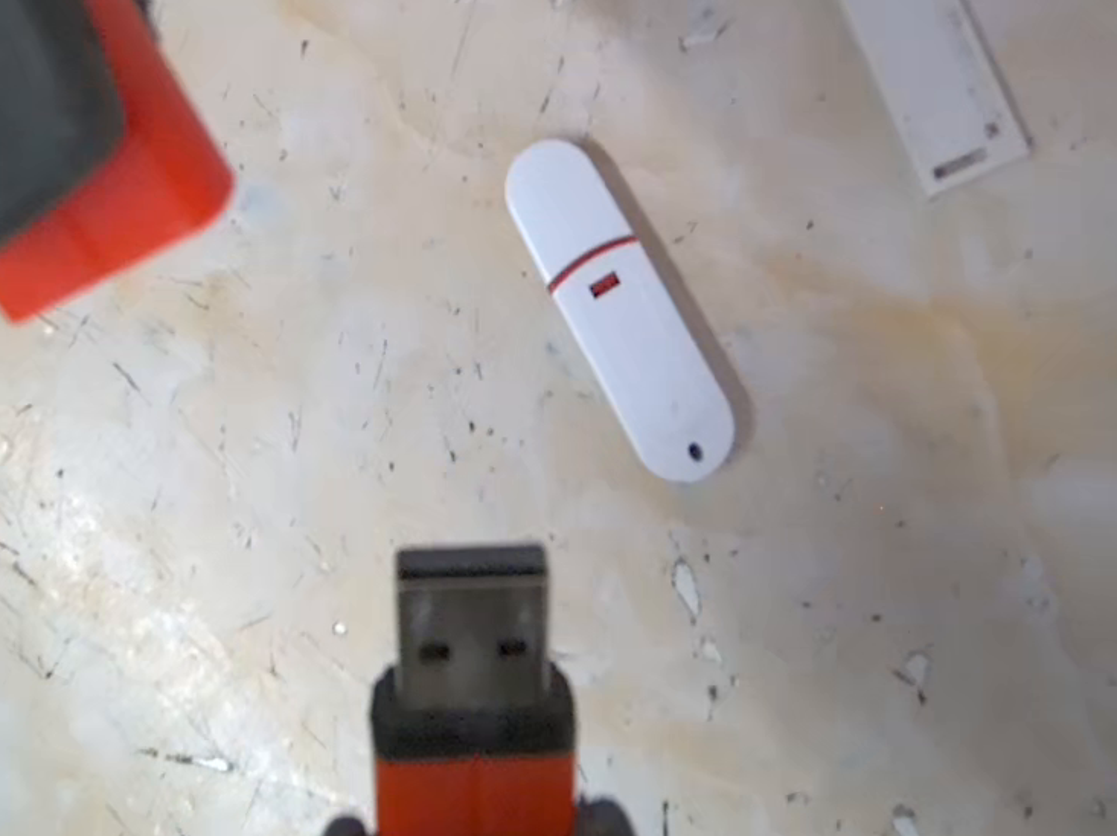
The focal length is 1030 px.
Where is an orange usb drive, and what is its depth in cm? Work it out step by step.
Location: (470, 696)
Endpoints: (375, 806), (573, 799)
Size in the image = √((573 − 375)² + (806 − 799)²) = 198 px
True size ≈ 1.6 cm
Depth = focal length × true size ÷ size in the image = 1030 × 1.6 ÷ 198 = 8.3 cm
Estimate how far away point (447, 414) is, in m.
0.185
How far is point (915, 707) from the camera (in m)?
0.173
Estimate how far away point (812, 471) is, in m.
0.178
